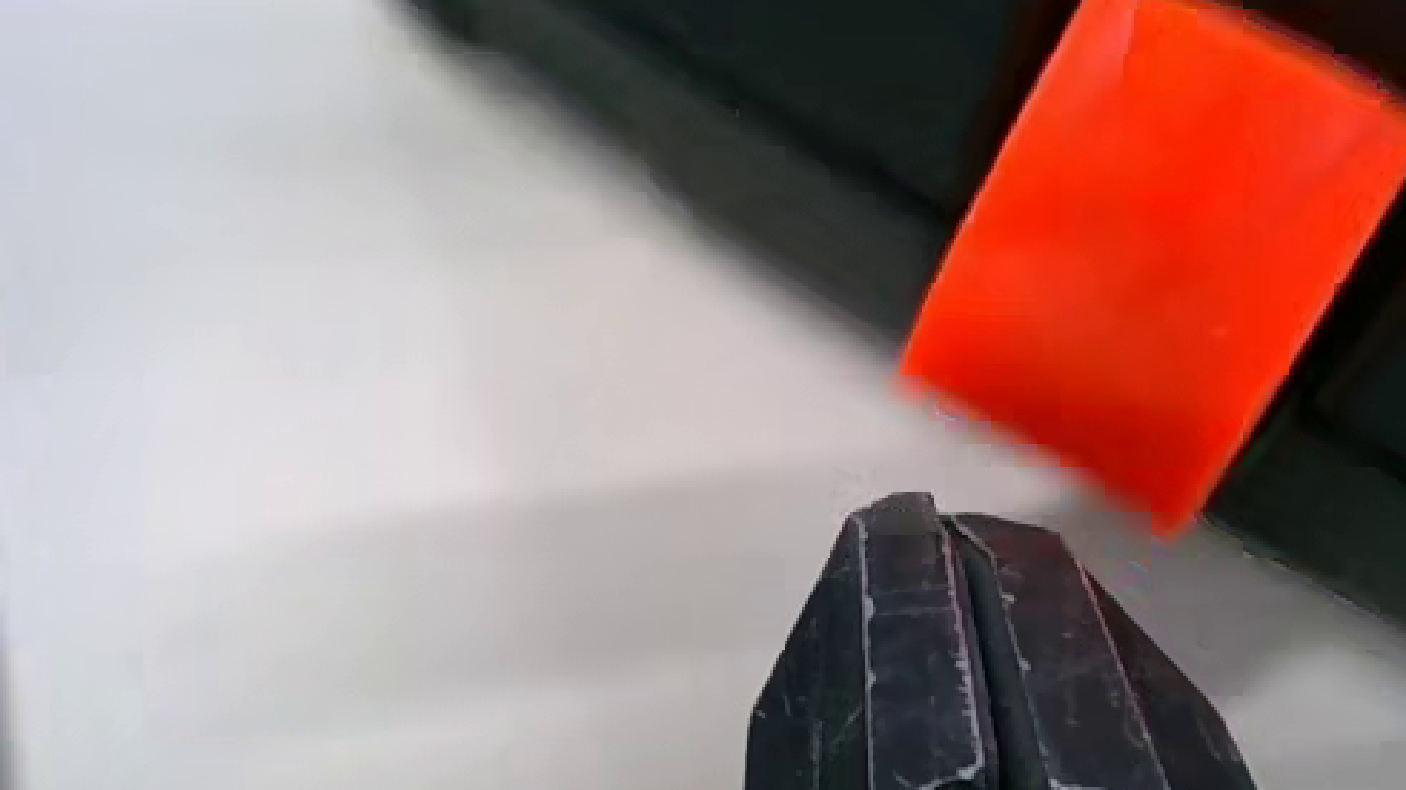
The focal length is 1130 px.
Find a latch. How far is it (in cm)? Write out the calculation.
Location: (1181, 224)
Opposite edges: (1040, 447), (1280, 27)
Size in the image = √((1280 - 1040)² + (447 - 27)²) = 484 px
Actual size ≈ 3.7 cm
Distance = focal length × actual size / size in the image = 1130 × 3.7 / 484 = 8.6 cm
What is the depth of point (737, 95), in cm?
12.5
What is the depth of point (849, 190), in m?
0.122
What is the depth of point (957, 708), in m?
0.068
